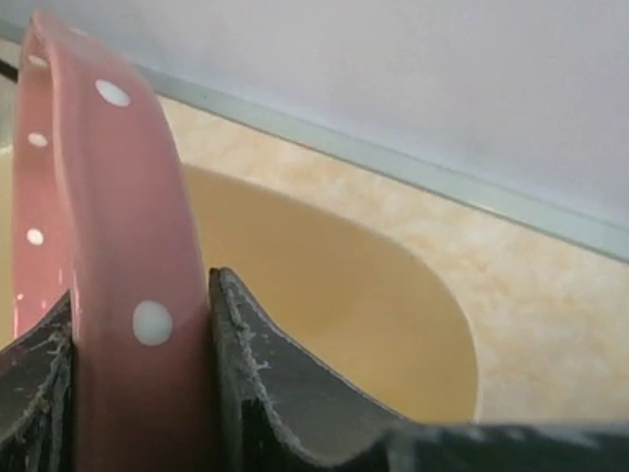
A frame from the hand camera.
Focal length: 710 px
Can you tell if the point at 105,431 is closer to the camera than the point at 268,155? (Y/N) -> Y.
Farther one, the point at 82,92 or the point at 403,66? -> The point at 403,66.
Please report the distance between the lens and the point at 160,84. -> About 63.3 cm.
For the point at 511,305 and the point at 115,436, whose distance to the camera is larger? -> The point at 511,305.
